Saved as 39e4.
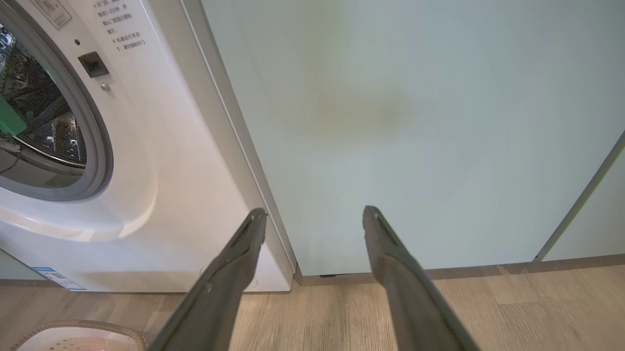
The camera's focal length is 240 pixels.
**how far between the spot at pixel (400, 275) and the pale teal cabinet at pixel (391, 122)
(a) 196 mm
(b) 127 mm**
a

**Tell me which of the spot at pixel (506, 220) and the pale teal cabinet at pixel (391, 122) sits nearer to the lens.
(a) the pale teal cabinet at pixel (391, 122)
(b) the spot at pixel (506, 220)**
a

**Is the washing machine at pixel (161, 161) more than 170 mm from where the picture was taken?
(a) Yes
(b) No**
a

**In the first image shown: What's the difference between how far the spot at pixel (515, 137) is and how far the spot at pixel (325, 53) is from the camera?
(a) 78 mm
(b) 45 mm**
b

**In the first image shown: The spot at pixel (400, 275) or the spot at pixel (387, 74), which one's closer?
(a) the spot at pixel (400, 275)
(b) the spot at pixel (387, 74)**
a

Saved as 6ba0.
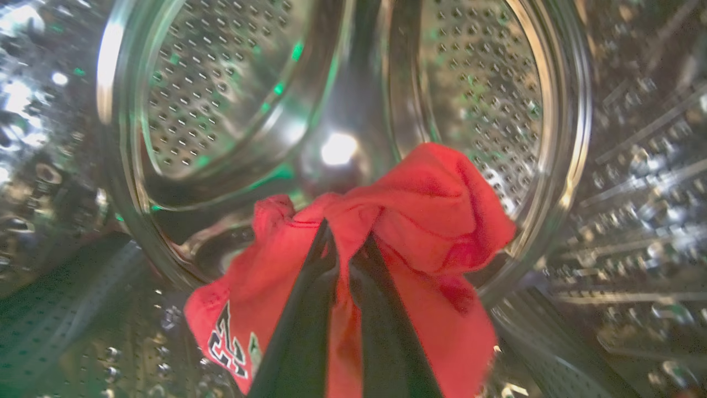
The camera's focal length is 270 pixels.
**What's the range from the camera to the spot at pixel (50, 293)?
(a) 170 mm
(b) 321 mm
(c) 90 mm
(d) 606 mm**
a

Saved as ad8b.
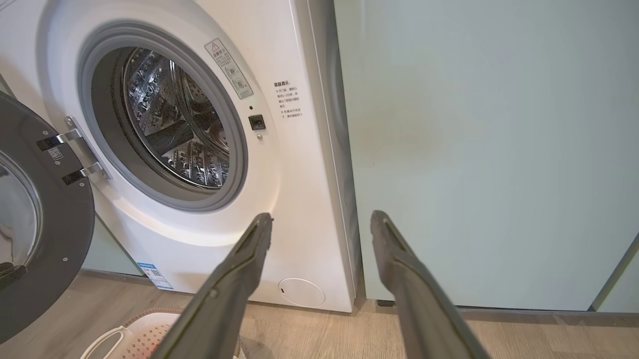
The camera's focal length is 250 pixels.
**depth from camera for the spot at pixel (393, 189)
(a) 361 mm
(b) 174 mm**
a

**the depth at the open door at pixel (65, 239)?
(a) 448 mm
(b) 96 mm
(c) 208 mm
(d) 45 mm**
a

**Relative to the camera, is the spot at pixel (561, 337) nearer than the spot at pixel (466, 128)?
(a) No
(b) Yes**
a

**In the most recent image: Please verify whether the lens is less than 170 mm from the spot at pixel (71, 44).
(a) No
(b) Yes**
a

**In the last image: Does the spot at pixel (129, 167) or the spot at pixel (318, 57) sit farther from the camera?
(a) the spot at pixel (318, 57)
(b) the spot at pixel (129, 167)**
b

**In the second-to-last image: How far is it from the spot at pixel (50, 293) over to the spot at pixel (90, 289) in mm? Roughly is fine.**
26 mm

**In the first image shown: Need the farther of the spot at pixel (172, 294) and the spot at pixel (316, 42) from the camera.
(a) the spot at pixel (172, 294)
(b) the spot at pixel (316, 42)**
a

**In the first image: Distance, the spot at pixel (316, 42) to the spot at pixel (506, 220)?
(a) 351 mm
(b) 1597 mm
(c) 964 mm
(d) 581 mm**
a

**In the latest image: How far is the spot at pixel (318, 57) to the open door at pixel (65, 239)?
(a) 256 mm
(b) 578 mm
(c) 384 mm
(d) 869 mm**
b

